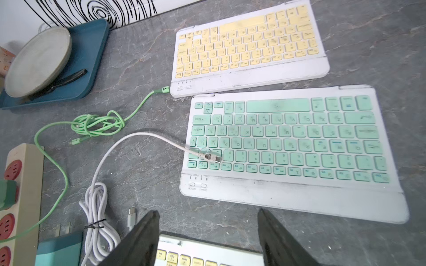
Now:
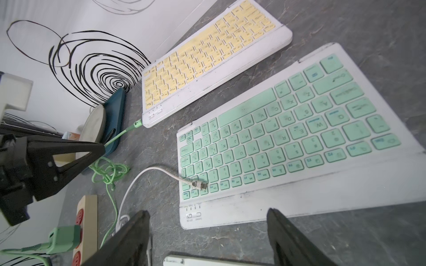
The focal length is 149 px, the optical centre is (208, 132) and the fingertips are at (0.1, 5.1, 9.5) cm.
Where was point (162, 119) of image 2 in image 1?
[188, 95]
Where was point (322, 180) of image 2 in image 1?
[330, 191]
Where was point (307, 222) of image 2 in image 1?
[312, 226]
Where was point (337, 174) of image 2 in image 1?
[342, 189]
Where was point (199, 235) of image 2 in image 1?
[202, 220]
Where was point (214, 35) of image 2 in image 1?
[260, 30]
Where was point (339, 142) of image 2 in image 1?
[350, 166]
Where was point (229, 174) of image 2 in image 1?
[246, 159]
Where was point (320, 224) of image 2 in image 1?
[323, 229]
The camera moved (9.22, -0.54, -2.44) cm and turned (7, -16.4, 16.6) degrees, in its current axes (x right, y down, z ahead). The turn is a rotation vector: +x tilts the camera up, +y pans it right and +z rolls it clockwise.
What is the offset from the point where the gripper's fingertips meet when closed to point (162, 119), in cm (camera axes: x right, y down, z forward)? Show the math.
Match in image 1: (188, 95)
Lens distortion: small
Corrected for the turn = (188, 95) rotated by (-7, 16.4, -16.6) degrees = (223, 115)
Parallax in x = 223 - 162 = 61 px
Pixels from centre = 223 - 208 = 15 px
Depth = (focal length · move right - pixels from centre · move ahead) / parallax = (149 · 9.22 - 15 · (-2.44)) / 61 = (1373.78 - (-36.6)) / 61 = 1410.38 / 61 = 23.1 cm
Right of the camera = (x - centre x) · depth / focal length = (162 - 208) · 23.1 / 149 = -7.1 cm
Down from the camera = (y - centre y) · depth / focal length = (119 - 132) · 23.1 / 149 = -2.0 cm
Offset = (right, down, depth) - fingertips = (-7.1, -2.0, 23.1) - (0.1, 5.1, 9.5) = (-7.2, -7.1, 13.6) cm
Between the fingers? no
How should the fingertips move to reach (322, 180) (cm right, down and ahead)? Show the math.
Match in image 1: (330, 191)
Lens distortion: small
Corrected for the turn = (330, 191) rotated by (-7, 16.4, -16.6) degrees = (462, 178)
Parallax in x = 462 - 322 = 140 px
Pixels from centre = 462 - 208 = 254 px
Depth = (focal length · move right - pixels from centre · move ahead) / parallax = (149 · 9.22 - 254 · (-2.44)) / 140 = (1373.78 - (-619.76)) / 140 = 1993.54 / 140 = 14.2 cm
Right of the camera ≈ 10.9 cm
Down from the camera ≈ 4.3 cm
Offset = (right, down, depth) - fingertips = (10.9, 4.3, 14.2) - (0.1, 5.1, 9.5) = (10.8, -0.8, 4.7) cm
Between the fingers? no
